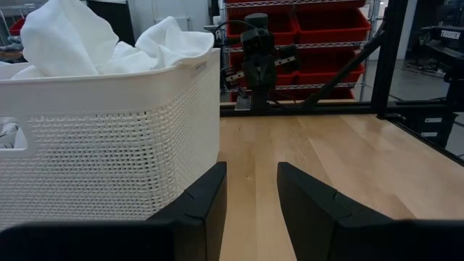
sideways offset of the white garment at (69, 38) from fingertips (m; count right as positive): -0.15
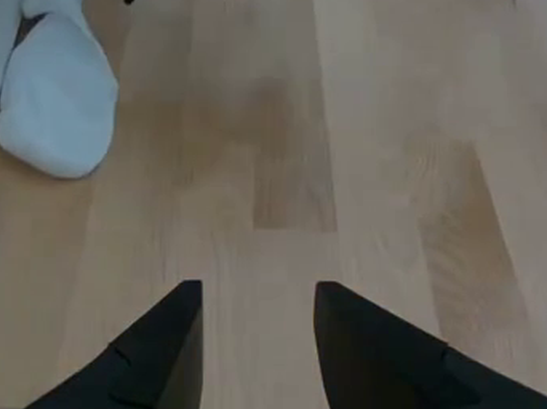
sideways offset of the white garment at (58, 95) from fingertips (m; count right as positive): -0.10
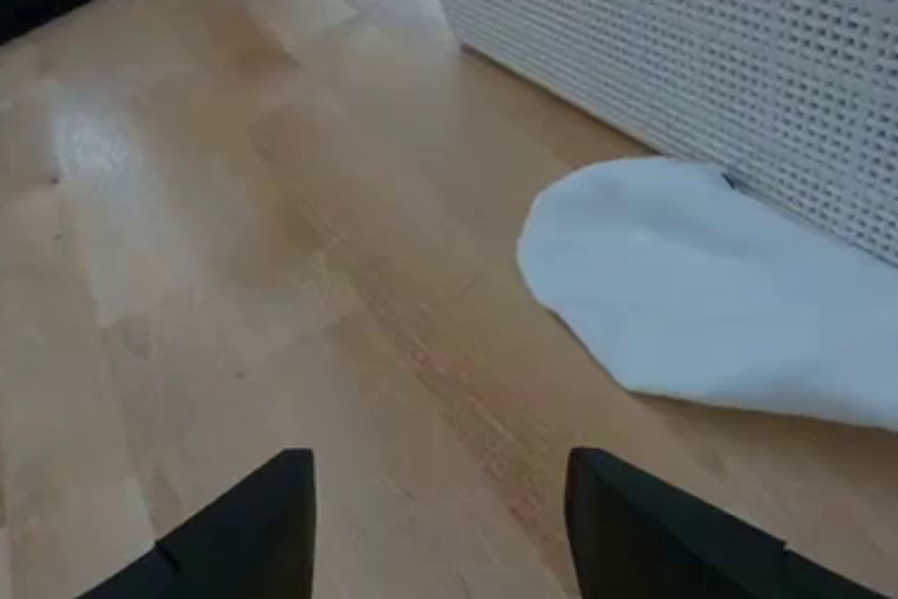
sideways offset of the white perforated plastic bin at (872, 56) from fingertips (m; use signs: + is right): 0.10
